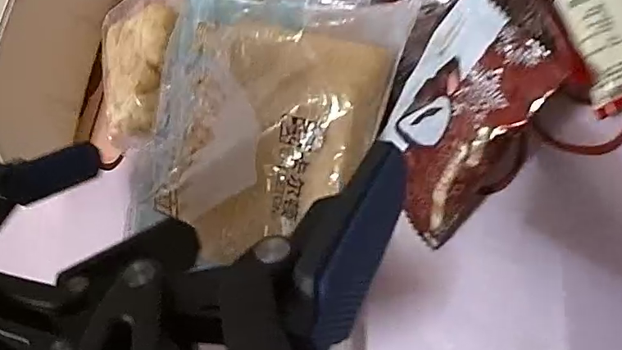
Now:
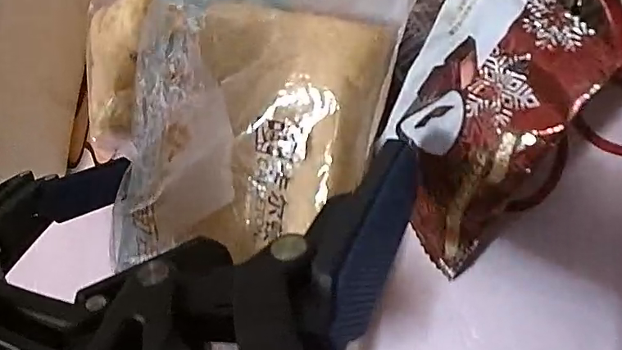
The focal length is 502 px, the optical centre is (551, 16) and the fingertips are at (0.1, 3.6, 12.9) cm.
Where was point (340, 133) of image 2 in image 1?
[352, 128]
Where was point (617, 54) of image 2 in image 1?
[565, 71]
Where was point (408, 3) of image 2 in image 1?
[406, 31]
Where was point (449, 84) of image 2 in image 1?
[439, 91]
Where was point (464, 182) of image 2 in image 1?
[449, 165]
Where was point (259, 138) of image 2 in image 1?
[283, 131]
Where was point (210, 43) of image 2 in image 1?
[237, 56]
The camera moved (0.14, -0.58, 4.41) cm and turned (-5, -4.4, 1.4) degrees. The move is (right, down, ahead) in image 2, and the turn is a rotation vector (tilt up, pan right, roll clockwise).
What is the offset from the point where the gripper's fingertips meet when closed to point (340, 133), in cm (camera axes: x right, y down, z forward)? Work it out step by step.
Same point in image 1: (352, 128)
Lens distortion: noticeable, but triangulation still works here
Corrected for the turn = (352, 128) rotated by (5, 4.4, -1.4) degrees = (400, 85)
Shift in x = 400 - 340 = 60 px
Pixels from centre = 400 - 551 = -151 px
Depth = (focal length * move right - pixels from centre * move ahead) / shift = (502 * 0.14 - (-151) * 4.41) / 60 = (70.28 - (-665.91)) / 60 = 736.19 / 60 = 12.3 cm
Right of the camera ~ -5.6 cm
Down from the camera ~ 3.1 cm
From the fingertips = (right, down, depth) - fingertips = (-5.6, 3.1, 12.3) - (0.1, 3.6, 12.9) = (-5.7, -0.5, -0.6) cm
If I closed now, would that point be between the fingertips? no
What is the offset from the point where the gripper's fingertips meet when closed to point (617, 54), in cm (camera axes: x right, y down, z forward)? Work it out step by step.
Same point in image 1: (565, 71)
Lens distortion: small
Corrected for the turn = (565, 71) rotated by (5, 4.4, -1.4) degrees = (604, 26)
Shift in y = 26 - 54 = -28 px
Pixels from centre = 26 - 16 = 10 px
Depth = (focal length * move down - pixels from centre * move ahead) / shift = (502 * (-0.58) - 10 * 4.41) / (-28) = (-291.16 - 44.1) / (-28) = -335.26 / (-28) = 12.0 cm
Right of the camera = (x - centre x) * depth / focal length = (617 - 551) * 12.0 / 502 = 1.6 cm
Down from the camera = (y - centre y) * depth / focal length = (54 - 16) * 12.0 / 502 = 0.9 cm
From the fingertips = (right, down, depth) - fingertips = (1.6, 0.9, 12.0) - (0.1, 3.6, 12.9) = (1.5, -2.7, -0.9) cm
If I closed now, would that point be between the fingertips? no
